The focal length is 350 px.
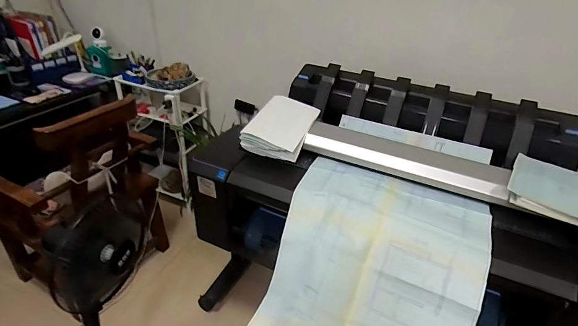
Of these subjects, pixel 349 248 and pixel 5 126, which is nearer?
pixel 349 248

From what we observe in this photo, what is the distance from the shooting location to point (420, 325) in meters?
0.91

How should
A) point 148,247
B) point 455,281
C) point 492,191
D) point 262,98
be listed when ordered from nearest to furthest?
point 455,281 < point 492,191 < point 148,247 < point 262,98

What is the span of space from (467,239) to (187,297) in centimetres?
139.9

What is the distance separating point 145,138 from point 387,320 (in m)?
1.33

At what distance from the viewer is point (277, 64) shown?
2115 mm

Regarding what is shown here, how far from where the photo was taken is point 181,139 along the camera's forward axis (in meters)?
2.01

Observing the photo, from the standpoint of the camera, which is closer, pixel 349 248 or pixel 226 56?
pixel 349 248

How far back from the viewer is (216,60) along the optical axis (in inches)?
84.01

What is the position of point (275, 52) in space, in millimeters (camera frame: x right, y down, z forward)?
(-84, -669, 2110)

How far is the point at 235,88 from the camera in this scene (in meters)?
2.11

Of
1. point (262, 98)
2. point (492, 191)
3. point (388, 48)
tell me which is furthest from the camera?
point (262, 98)

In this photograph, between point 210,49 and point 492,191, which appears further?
point 210,49

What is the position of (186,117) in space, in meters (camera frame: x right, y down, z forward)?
(-0.591, -0.263, 2.010)

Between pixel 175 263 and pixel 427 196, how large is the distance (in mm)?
1466

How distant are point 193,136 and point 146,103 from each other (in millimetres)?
514

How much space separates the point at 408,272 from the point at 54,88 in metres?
2.00

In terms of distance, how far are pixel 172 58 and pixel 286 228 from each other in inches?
57.43

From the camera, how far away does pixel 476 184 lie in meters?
1.16

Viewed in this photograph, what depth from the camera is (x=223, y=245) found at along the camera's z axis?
4.618 feet

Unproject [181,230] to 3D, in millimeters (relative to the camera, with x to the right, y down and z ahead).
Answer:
(-657, 414, 2129)

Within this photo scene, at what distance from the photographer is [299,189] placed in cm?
114.5

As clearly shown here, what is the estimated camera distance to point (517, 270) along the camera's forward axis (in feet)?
3.26
